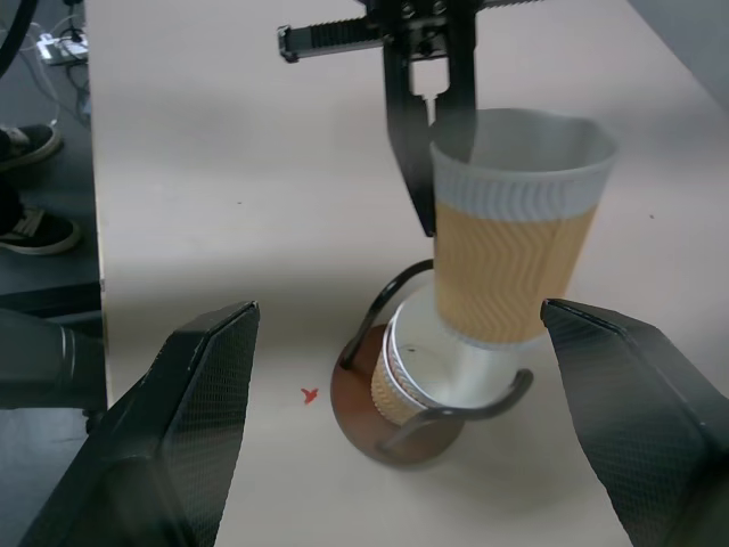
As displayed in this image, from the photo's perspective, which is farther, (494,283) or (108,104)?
(108,104)

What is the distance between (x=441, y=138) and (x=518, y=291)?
0.216ft

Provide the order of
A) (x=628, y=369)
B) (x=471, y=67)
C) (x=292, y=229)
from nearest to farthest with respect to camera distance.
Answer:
1. (x=628, y=369)
2. (x=471, y=67)
3. (x=292, y=229)

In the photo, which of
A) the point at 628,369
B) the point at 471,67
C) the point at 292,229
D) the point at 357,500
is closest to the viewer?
the point at 628,369

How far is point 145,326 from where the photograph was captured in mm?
323

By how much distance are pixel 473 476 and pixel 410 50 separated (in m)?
0.28

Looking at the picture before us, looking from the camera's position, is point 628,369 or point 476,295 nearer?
point 628,369

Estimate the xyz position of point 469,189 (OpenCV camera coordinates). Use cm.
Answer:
(3.7, -2.9, 15.3)

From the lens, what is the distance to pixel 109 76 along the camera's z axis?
0.43m

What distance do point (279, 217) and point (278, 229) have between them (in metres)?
0.01

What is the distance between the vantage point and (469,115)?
0.553ft

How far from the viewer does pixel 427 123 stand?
0.17m

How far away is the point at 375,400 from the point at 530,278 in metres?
0.17

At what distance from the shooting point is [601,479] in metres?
0.08

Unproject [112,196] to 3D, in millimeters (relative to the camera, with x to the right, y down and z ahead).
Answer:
(-204, -63, 366)

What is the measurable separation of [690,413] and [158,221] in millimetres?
372

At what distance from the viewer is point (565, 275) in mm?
177

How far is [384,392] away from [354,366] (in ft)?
0.17

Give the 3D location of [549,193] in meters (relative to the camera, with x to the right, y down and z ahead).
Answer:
(0.062, -0.026, 0.145)

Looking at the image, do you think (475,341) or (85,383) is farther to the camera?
(85,383)

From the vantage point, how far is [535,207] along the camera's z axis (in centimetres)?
14.9

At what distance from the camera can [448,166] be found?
15.5 centimetres

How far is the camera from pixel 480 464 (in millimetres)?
316
